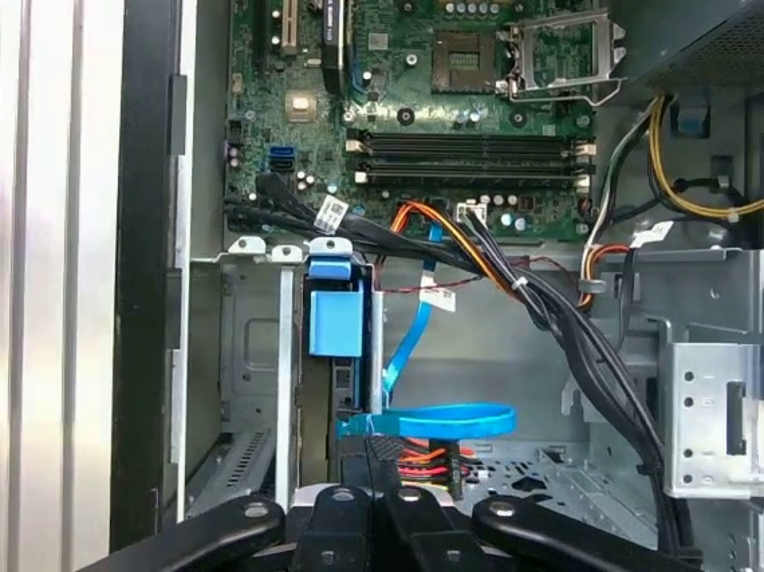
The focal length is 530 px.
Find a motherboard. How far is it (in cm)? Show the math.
Location: (378, 56)
Endpoints: (231, 74), (569, 85)
Span in the image = sqrt((569 - 231)**2 + (85 - 74)**2) = 338 px
Physical span ~ 22.0 cm
Depth = focal length * physical span / span in the image = 530 * 22.0 / 338 = 34.5 cm
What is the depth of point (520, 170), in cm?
34.2
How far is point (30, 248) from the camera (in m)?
0.38
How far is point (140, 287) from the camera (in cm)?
20.2
